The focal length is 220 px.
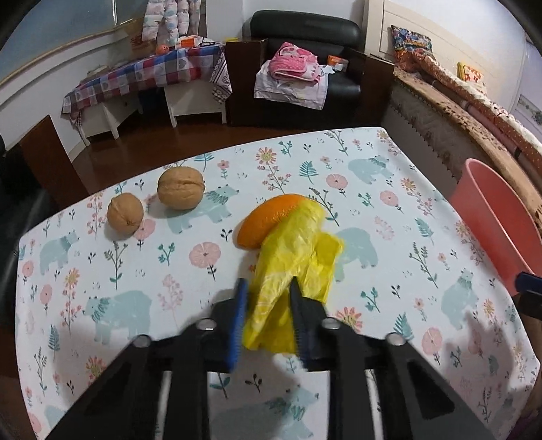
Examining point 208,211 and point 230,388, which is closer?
point 230,388

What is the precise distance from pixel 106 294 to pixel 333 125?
4.243ft

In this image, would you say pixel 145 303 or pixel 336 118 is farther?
pixel 336 118

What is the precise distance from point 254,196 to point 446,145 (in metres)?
0.869

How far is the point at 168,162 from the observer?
103.4 cm

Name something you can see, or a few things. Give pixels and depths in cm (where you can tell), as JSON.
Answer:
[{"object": "crumpled yellow plastic bag", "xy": [292, 259], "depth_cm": 12.0}, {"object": "floral tablecloth", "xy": [393, 224], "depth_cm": 17.4}, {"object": "orange", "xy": [268, 217], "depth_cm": 14.7}, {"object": "black armchair", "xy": [306, 31]}, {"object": "checked-cloth side table", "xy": [149, 74], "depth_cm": 88.7}]

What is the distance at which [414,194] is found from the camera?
20.1 centimetres

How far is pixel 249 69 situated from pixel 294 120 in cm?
39.3

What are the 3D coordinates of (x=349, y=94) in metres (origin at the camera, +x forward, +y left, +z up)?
(0.971, -0.421, 0.684)

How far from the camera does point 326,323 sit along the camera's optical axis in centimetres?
7.4

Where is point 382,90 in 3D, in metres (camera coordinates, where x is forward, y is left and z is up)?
(0.931, -0.622, 0.736)

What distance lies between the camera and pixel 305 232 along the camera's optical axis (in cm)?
13.3

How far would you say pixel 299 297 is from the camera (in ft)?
0.311

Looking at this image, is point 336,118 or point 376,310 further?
point 336,118

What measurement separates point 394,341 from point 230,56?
4.025ft

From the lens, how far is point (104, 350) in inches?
3.71

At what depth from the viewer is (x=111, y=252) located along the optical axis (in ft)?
0.466

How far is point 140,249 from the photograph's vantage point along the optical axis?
0.146m
